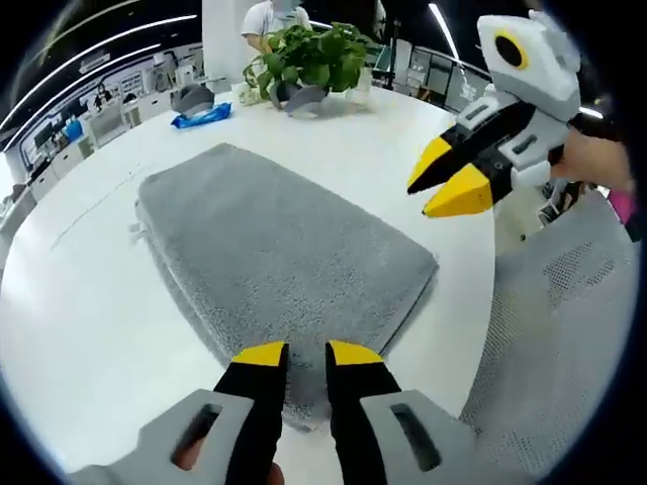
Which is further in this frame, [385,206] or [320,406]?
[385,206]

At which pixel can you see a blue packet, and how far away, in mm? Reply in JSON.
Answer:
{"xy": [200, 117], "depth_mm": 435}

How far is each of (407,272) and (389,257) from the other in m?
0.02

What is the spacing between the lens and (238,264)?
0.537 ft

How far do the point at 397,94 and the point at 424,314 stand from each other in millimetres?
1525

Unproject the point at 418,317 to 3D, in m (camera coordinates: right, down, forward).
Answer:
(0.085, 0.059, 0.156)

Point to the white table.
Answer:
[71, 303]

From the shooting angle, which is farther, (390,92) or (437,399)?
(390,92)

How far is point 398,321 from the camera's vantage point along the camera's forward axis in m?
0.14

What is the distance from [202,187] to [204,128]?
322 millimetres

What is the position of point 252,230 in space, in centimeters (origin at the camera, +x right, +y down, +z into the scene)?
(-5.7, -1.4, 18.8)

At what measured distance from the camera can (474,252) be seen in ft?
0.69

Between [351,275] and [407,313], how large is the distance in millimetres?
57

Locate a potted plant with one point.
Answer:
[308,57]

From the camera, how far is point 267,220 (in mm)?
199

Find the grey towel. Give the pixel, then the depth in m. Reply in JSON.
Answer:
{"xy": [273, 253], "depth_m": 0.174}

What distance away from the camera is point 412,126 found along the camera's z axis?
528mm

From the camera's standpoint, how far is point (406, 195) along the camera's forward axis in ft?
0.88

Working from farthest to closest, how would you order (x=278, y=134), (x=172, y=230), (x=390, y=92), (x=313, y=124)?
1. (x=390, y=92)
2. (x=313, y=124)
3. (x=278, y=134)
4. (x=172, y=230)

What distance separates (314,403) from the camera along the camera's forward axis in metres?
0.10

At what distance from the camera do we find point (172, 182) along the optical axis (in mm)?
239
